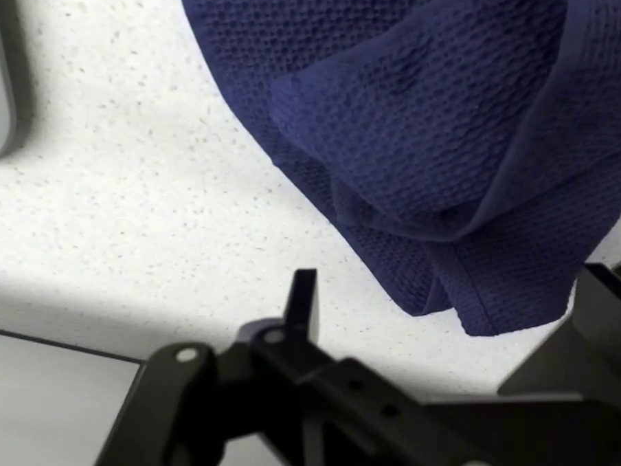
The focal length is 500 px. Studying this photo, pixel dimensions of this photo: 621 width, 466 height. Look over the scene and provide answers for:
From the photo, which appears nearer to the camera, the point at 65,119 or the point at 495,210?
the point at 495,210

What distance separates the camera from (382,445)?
77 millimetres

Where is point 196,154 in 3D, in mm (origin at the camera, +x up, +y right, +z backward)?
(43, -62, -283)

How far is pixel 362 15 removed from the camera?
209 mm

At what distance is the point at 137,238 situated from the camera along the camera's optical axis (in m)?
0.34

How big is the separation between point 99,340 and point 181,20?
0.953 feet

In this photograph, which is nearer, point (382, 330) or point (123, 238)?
point (123, 238)

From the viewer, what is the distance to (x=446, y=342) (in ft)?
1.21

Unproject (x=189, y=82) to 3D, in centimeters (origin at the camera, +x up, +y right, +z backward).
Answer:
(7.4, -5.9, -25.2)

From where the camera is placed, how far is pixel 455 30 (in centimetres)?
17.8

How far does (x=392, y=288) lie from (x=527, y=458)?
0.749 feet

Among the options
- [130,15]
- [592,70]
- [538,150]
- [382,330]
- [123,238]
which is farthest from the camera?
[382,330]

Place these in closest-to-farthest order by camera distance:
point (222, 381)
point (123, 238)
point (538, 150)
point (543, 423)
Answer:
point (543, 423)
point (222, 381)
point (538, 150)
point (123, 238)

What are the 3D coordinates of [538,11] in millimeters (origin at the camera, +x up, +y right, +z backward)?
(75, 77, -164)

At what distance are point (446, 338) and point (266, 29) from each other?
0.25 metres

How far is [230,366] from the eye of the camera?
4.57 inches

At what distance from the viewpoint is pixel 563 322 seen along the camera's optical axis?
333 mm

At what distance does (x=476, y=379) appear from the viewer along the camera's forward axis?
1.300 feet

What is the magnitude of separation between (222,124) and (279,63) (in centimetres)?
5.1

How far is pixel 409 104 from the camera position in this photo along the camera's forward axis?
19.9cm

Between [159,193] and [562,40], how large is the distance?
9.12 inches

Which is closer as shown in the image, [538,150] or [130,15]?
[538,150]

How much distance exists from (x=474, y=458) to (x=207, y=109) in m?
0.23
